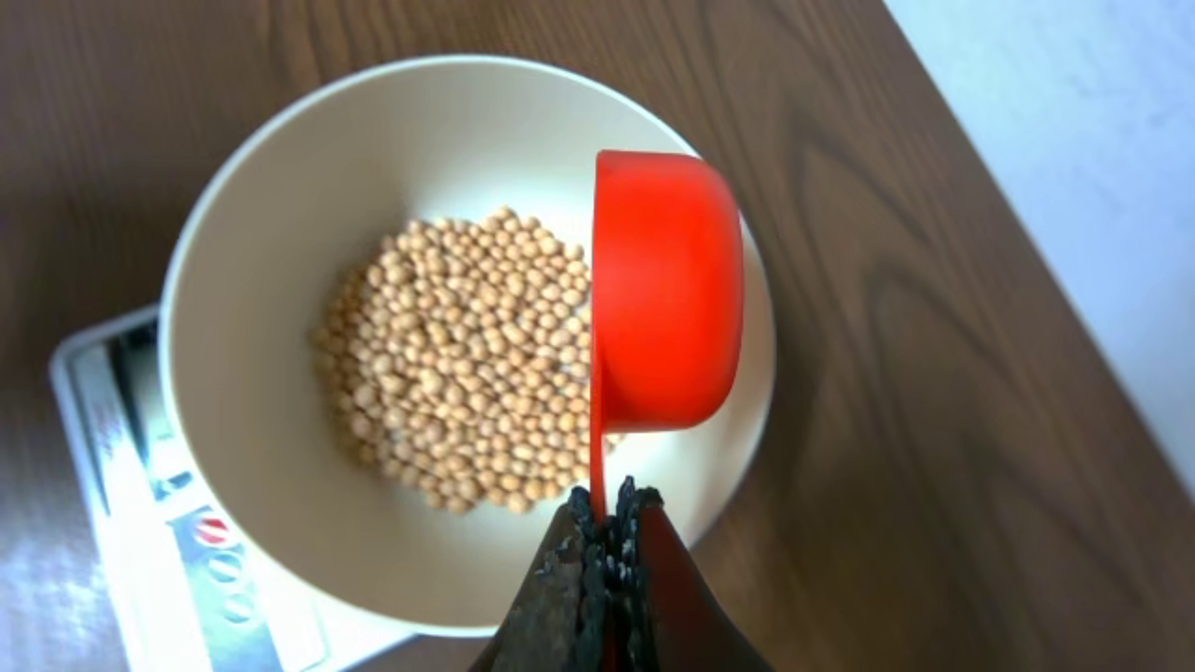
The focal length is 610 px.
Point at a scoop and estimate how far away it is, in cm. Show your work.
Position in the image: (665, 213)
Opposite edges: (593, 334), (740, 337)
Size in the image = sqrt((740 - 593)^2 + (337 - 334)^2) = 147 px
True size: about 2.7 cm
Depth = focal length * true size / size in the image = 610 * 2.7 / 147 = 11.2 cm
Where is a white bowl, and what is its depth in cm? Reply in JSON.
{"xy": [450, 137], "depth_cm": 21.0}
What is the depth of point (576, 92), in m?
0.196
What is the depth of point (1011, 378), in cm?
31.6
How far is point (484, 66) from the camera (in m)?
0.191
